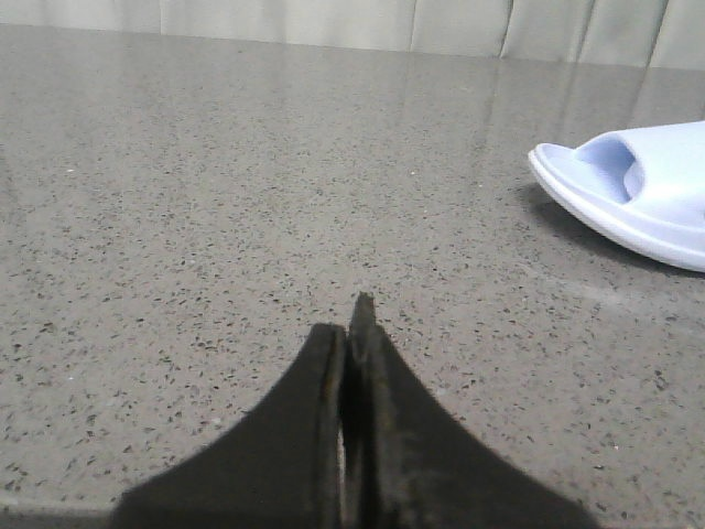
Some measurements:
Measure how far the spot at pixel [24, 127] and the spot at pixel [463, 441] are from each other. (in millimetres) 416
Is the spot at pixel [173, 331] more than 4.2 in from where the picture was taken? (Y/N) Y
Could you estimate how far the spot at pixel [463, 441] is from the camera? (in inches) 2.9
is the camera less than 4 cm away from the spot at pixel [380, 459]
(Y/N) N
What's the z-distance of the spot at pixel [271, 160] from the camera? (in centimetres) 36.6
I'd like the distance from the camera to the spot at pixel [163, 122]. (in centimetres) 41.6
